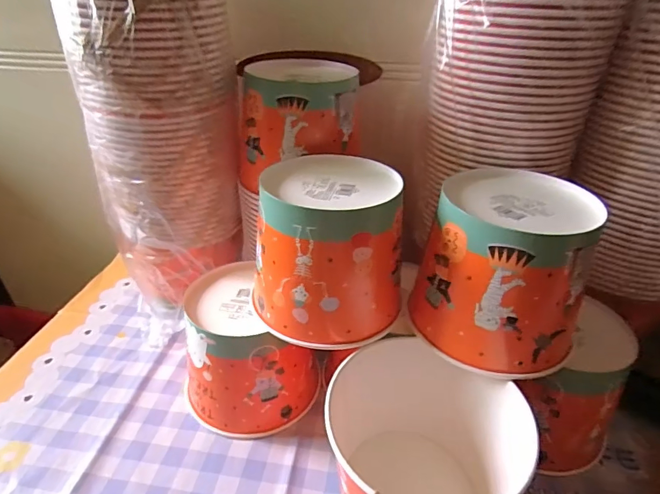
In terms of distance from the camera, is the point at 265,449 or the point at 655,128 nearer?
the point at 655,128

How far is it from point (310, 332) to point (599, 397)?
0.274 m

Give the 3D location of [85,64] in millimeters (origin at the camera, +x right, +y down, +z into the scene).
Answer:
(-243, -181, 411)

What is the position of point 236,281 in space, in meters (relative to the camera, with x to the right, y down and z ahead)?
(-0.110, 0.040, 0.491)

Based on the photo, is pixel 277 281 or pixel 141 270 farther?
pixel 141 270

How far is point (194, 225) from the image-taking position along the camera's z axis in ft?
1.694

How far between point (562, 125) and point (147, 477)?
1.794 feet

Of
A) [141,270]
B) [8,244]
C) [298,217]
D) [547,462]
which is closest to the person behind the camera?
[298,217]

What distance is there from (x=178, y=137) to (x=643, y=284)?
20.48 inches

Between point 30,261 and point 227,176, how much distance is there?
734 mm

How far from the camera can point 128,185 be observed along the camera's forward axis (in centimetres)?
47.6

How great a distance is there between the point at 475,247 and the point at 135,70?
353 millimetres

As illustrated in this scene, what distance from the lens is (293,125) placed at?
447 mm

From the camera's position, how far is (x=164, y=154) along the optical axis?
17.90 inches

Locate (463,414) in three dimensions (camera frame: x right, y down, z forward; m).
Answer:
(0.129, 0.162, 0.401)

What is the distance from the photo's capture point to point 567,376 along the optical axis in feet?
1.233

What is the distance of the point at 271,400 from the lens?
1.468 ft

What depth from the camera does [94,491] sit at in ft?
1.335

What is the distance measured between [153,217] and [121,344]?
0.209 m

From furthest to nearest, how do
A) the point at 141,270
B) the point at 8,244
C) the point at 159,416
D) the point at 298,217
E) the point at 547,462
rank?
the point at 8,244 > the point at 141,270 > the point at 159,416 > the point at 547,462 > the point at 298,217

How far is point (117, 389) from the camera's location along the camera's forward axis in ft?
1.681

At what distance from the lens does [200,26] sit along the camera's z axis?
1.358ft

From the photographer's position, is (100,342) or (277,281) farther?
(100,342)
